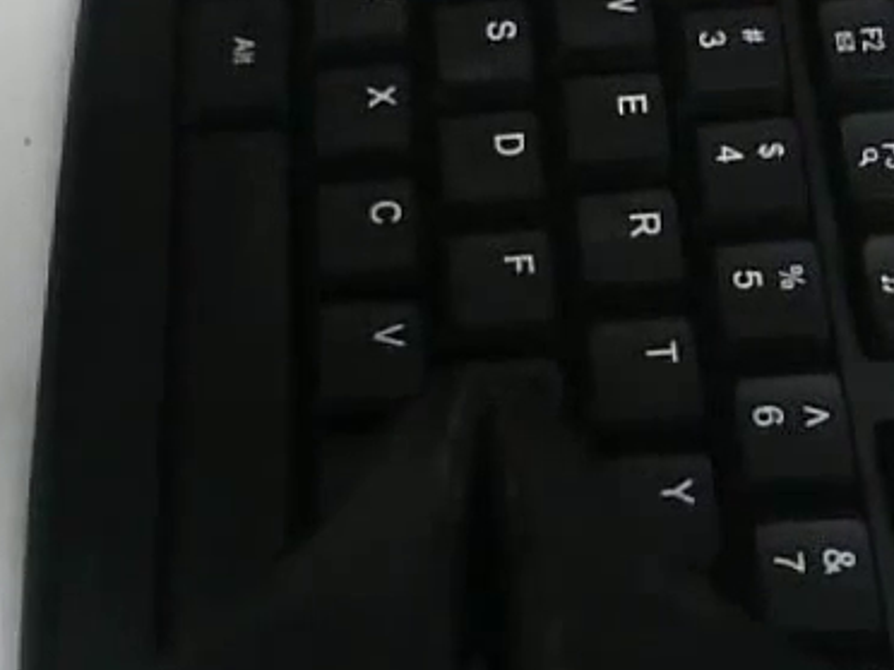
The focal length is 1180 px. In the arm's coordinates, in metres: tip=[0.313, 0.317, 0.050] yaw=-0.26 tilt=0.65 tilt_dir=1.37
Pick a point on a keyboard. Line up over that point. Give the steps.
Keyboard: pixel (522, 37)
Where the gripper would land: (483, 538)
Error right in the image ≈ 0.006 m
Error up in the image ≈ 0.076 m
Image right, in the arm's axes = (cos(yaw), sin(yaw)) = (cos(-0.26), sin(-0.26)) = (0.966, -0.257)
Image up, in the arm's axes = (-sin(yaw), cos(yaw)) = (0.257, 0.966)
Move = error right * image right + error up * image up = 0.006 * (0.966, -0.257) + 0.076 * (0.257, 0.966) = (0.025, 0.072) m
Goal = tip + move = (0.313, 0.317) + (0.025, 0.072) = (0.338, 0.389) m
Length of the move = sqrt(0.025^2 + 0.072^2) = 0.076 m
Lined up before moving (within 0.02 m)? 0.076 >= 0.02, so no
